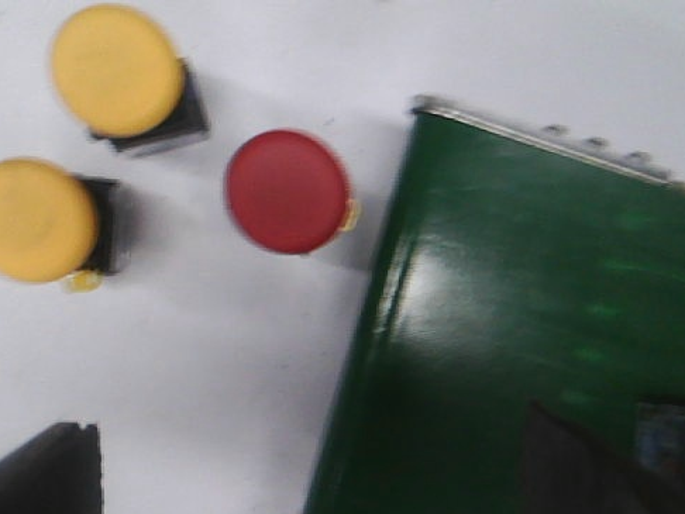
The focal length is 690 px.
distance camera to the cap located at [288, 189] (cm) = 20.8
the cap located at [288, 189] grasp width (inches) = 1.4
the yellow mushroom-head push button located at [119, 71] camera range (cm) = 20.4
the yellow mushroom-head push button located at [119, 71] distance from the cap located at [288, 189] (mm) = 60
